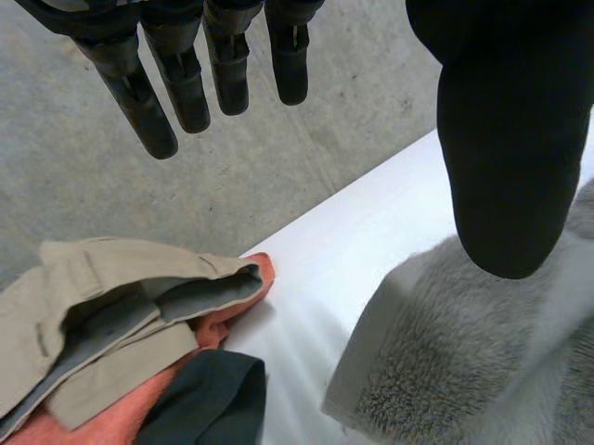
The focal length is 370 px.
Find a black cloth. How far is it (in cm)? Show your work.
Location: (213, 403)
Endpoints: (160, 397), (264, 397)
Apparent size = 264 - 160 = 104 px
True size: about 8.4 cm
Distance = focal length * true size / apparent size = 370 * 8.4 / 104 = 29.9 cm
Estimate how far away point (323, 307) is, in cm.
37.9
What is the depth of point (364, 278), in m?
0.389
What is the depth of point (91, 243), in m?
0.330
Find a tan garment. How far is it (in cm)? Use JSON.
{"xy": [77, 294], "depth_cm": 27.5}
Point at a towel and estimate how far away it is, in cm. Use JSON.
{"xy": [116, 425], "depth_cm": 26.4}
